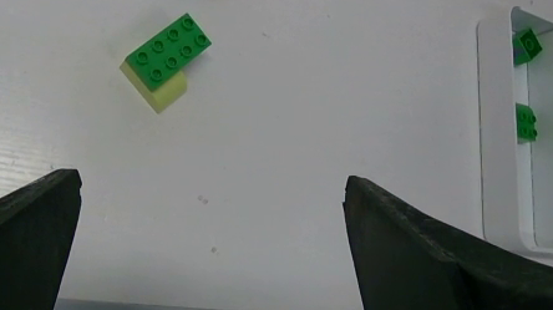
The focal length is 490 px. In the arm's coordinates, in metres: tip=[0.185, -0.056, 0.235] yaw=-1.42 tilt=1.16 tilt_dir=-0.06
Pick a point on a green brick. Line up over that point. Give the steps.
Green brick: pixel (170, 47)
Going straight down, the gripper lands at: (85, 216)
Gap right in the image ≈ 0.048 m
Gap up in the image ≈ 0.126 m
Image right, in the arm's axes = (cos(yaw), sin(yaw)) = (cos(-1.42), sin(-1.42)) = (0.150, -0.989)
Image up, in the arm's axes = (-sin(yaw), cos(yaw)) = (0.989, 0.150)
Move = gap right × image right + gap up × image up = 0.048 × (0.150, -0.989) + 0.126 × (0.989, 0.150) = (0.132, -0.029) m
New position = tip + move = (0.185, -0.056) + (0.132, -0.029) = (0.317, -0.085) m
Distance to move = √(0.132² + (-0.029)²) = 0.135 m
Lined up already (within 0.02 m)? 0.135 ≥ 0.02, so no
